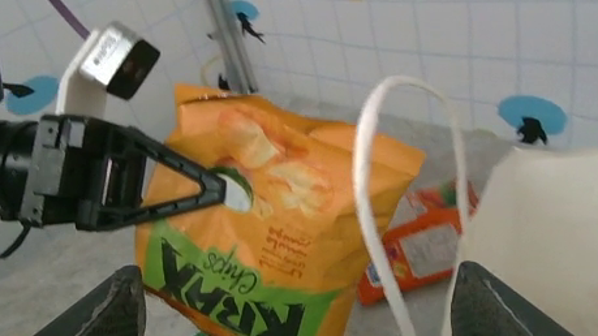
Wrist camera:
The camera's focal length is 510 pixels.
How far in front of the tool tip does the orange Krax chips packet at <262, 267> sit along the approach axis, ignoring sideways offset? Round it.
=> 15 centimeters or so.
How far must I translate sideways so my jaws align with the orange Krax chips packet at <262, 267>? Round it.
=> My estimate is 2 centimeters left.
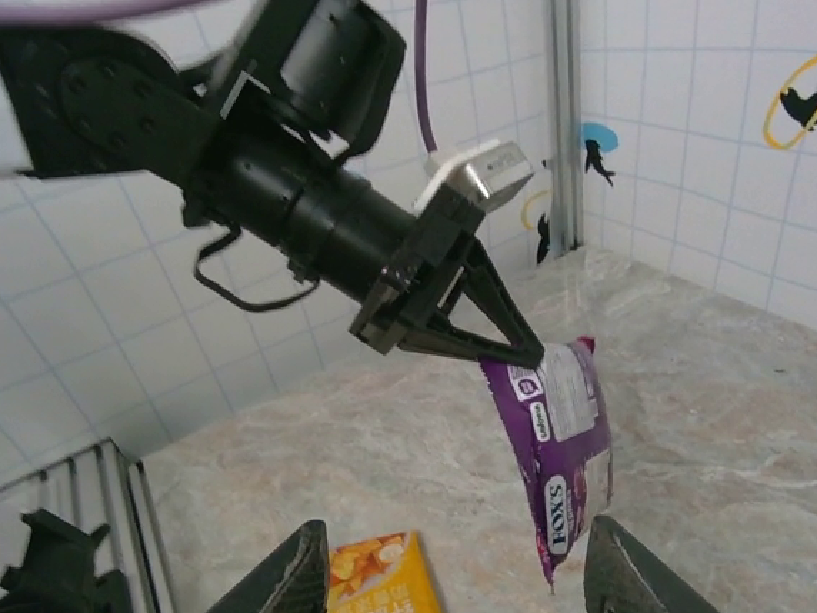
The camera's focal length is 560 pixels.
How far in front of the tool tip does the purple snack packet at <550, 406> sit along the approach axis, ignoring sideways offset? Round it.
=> 21 centimeters or so.
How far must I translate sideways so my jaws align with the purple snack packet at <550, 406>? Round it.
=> My estimate is 6 centimeters right.
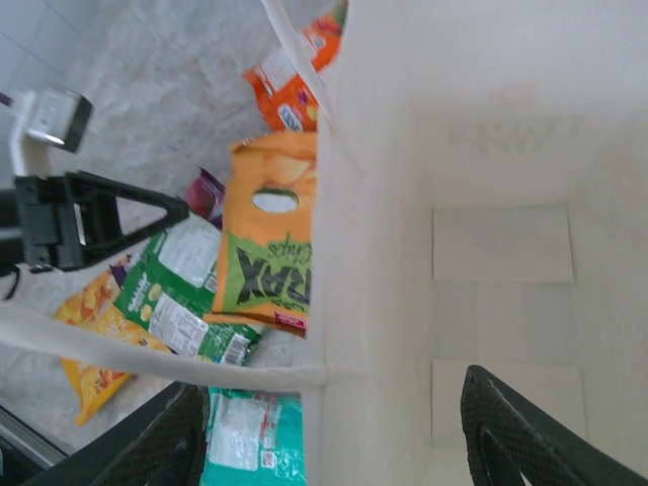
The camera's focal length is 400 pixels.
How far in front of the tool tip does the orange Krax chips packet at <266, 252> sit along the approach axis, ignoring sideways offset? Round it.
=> 22 centimeters or so.
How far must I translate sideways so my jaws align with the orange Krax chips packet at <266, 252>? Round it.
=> My estimate is 6 centimeters left.
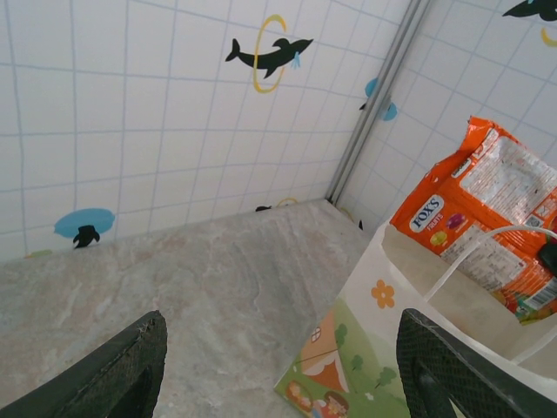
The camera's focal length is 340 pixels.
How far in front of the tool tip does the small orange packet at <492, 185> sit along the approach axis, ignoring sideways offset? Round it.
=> 22 centimeters or so.
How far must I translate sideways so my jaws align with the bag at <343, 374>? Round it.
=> My estimate is 7 centimeters right.
